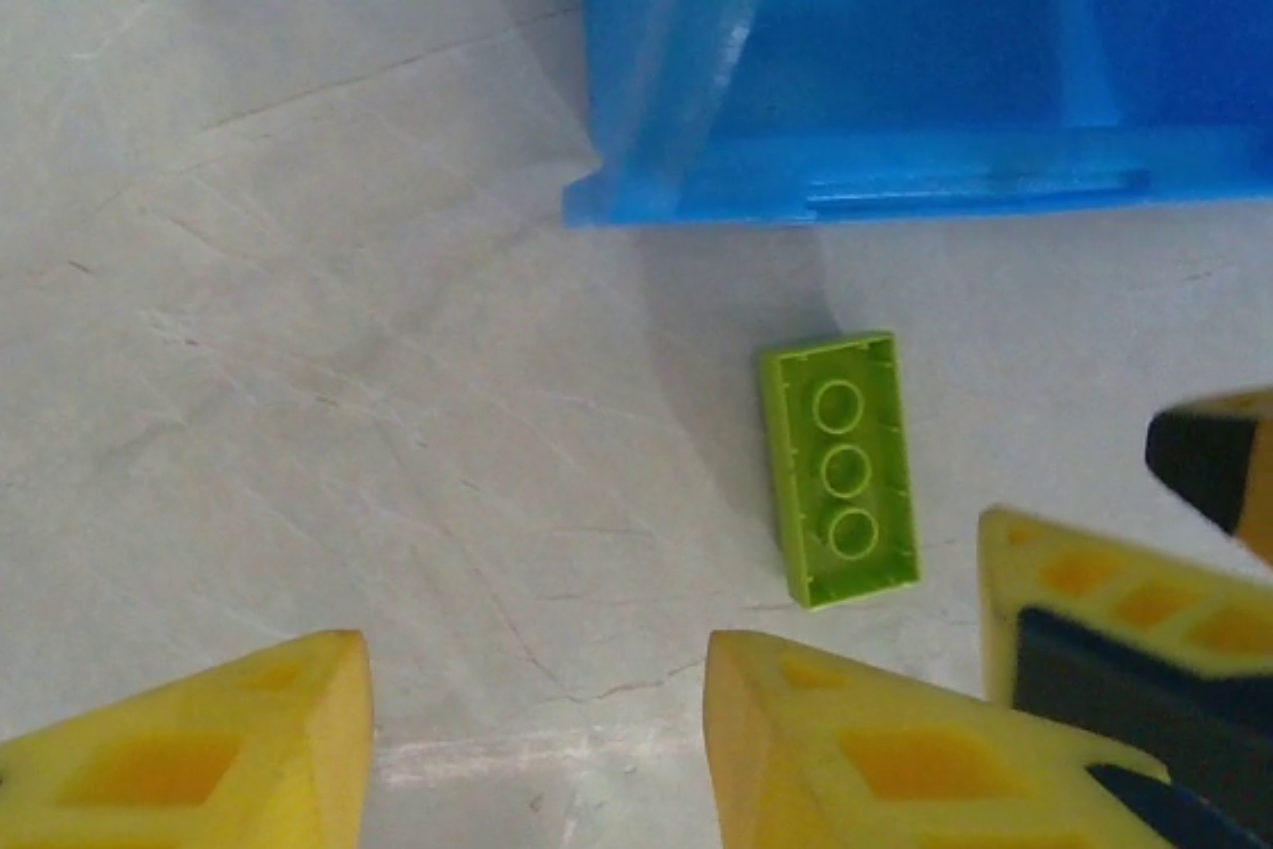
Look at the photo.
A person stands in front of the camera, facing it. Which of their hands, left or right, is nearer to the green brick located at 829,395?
Left
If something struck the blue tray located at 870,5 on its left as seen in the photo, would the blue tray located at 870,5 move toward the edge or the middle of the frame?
The edge
